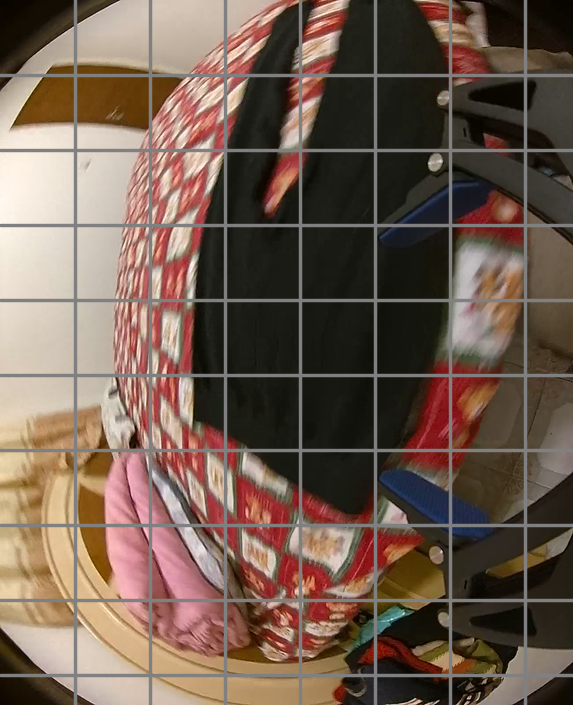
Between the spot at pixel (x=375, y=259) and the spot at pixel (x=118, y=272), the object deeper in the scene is the spot at pixel (x=118, y=272).
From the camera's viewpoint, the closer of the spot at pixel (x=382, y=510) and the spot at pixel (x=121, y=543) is the spot at pixel (x=382, y=510).
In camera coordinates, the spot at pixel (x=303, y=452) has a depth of 23 cm.
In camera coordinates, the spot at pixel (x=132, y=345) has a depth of 76 cm.
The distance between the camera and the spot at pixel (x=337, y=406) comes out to 20 cm.
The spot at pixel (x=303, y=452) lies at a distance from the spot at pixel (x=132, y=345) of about 78 cm.
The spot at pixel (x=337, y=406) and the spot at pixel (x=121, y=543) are 58 cm apart.
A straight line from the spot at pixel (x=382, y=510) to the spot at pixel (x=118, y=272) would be 144 cm long.
